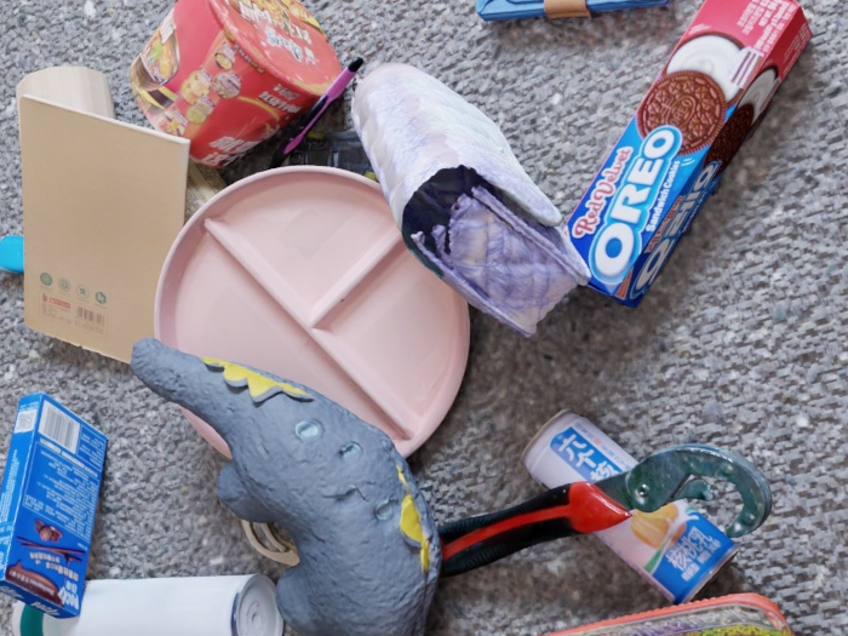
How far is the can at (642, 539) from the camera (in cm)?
69.8
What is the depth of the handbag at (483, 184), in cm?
69.3
